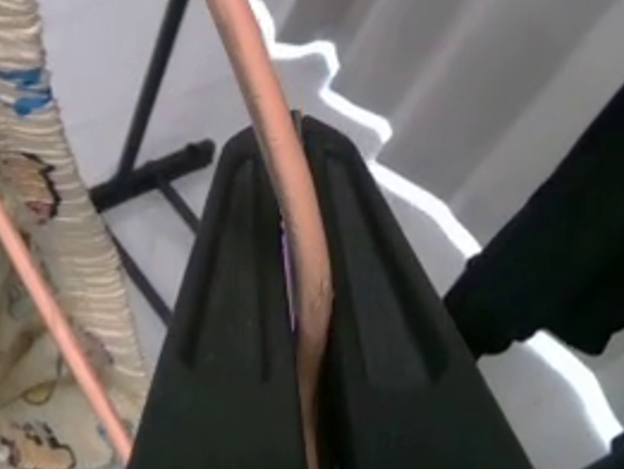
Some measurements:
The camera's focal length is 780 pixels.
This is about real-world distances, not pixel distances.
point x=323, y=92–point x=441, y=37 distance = 0.3 m
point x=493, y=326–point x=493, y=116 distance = 0.6 m
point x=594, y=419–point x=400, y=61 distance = 0.7 m
